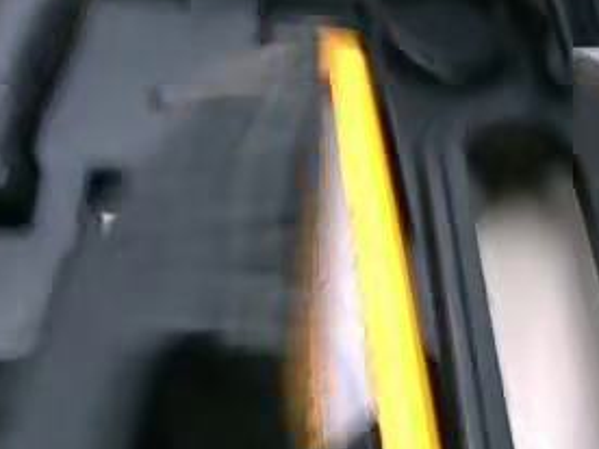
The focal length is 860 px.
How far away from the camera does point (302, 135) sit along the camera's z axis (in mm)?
69

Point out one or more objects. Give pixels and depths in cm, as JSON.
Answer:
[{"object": "knife", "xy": [380, 313], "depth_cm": 16.5}]

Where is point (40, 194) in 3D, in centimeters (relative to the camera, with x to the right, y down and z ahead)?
(-5.4, -0.7, 18.7)

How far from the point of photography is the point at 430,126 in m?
0.209

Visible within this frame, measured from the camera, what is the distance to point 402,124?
0.685 ft

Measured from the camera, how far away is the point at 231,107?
0.072 m

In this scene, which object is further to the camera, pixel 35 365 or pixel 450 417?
pixel 450 417

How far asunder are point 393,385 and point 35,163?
0.301 ft

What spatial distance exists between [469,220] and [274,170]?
0.131 metres

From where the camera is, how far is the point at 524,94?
21.5 centimetres

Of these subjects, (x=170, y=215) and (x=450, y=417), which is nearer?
(x=170, y=215)

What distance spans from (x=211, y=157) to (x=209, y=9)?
6.36 inches

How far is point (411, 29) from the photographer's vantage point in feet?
0.720

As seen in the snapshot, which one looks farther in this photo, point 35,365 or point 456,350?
point 456,350

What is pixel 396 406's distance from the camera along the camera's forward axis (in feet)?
0.503

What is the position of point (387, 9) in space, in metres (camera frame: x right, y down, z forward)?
(0.023, -0.058, 0.222)

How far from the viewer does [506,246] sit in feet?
0.637
